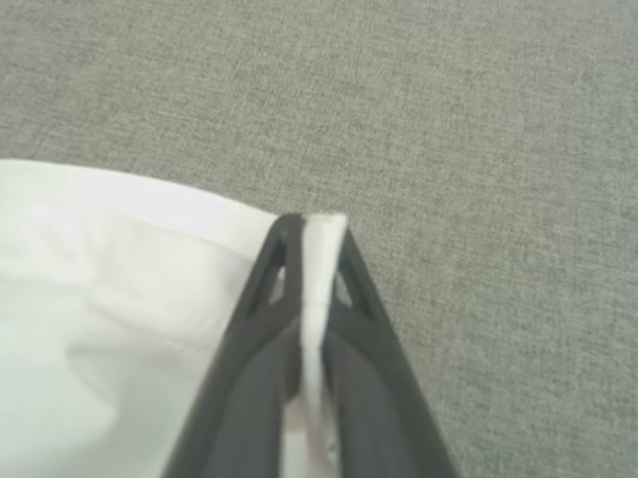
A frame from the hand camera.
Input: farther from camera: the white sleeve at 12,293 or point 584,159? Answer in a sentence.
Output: I think point 584,159.
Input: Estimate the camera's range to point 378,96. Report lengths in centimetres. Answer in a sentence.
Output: Point 378,96 sits about 16.6 centimetres away.
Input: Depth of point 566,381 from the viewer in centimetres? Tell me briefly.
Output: Looks like 13.8 centimetres.
